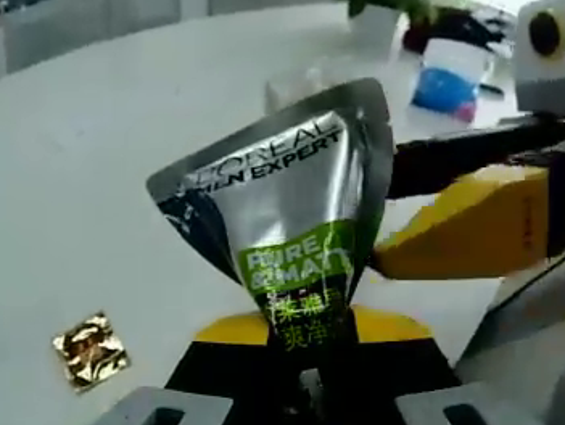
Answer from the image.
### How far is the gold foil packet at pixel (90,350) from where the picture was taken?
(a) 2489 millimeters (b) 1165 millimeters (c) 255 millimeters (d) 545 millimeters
c

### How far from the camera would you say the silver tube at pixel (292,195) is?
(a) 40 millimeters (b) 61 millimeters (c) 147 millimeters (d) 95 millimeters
d

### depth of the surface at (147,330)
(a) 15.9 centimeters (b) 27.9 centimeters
b

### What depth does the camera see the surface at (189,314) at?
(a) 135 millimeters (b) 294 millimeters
b

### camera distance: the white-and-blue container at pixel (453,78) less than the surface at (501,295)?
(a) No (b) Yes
a

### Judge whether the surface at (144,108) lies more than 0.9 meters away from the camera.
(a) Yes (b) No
b

